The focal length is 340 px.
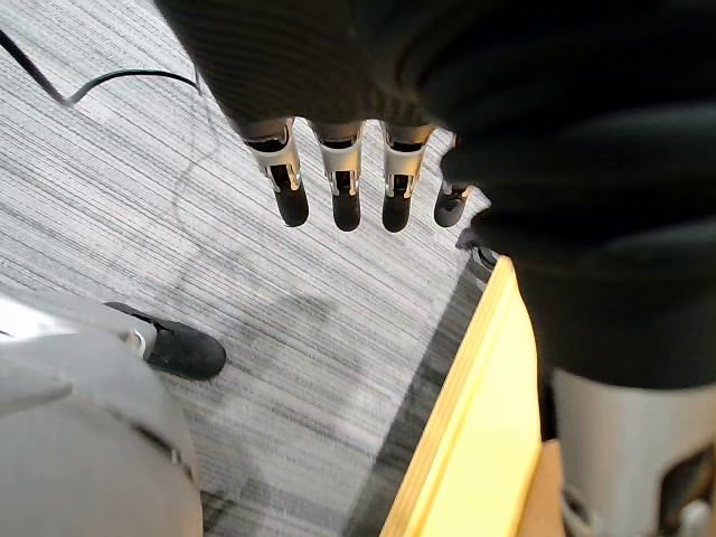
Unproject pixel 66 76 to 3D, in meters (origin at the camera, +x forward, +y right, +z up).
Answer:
(0.466, -0.421, 0.282)

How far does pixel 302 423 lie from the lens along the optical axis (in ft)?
1.74

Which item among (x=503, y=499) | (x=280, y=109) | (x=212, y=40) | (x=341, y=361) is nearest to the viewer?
(x=212, y=40)

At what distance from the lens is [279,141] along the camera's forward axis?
0.12 meters

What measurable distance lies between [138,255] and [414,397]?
496 millimetres

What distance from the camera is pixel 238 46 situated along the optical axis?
66 mm

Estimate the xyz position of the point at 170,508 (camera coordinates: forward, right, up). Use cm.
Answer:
(18.4, -10.8, -12.5)

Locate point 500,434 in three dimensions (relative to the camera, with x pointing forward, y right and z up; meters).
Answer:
(0.443, 0.174, -0.204)

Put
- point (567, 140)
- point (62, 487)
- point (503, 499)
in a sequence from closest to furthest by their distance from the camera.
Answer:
point (567, 140) < point (62, 487) < point (503, 499)

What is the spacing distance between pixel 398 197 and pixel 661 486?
14.5cm

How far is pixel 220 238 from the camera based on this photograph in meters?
0.52

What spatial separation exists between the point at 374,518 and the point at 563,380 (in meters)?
0.62

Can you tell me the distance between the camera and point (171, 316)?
1.581ft

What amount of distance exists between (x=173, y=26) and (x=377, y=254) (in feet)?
1.83

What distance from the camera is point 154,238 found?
0.49 meters

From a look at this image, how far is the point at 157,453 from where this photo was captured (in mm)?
193

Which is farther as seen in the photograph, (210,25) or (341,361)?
(341,361)

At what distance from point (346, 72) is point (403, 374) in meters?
0.58

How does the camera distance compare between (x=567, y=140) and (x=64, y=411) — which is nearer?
(x=567, y=140)

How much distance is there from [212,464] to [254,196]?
0.40 meters

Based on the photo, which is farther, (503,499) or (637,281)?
(503,499)

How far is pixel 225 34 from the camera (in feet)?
0.21

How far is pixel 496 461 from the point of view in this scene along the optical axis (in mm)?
434
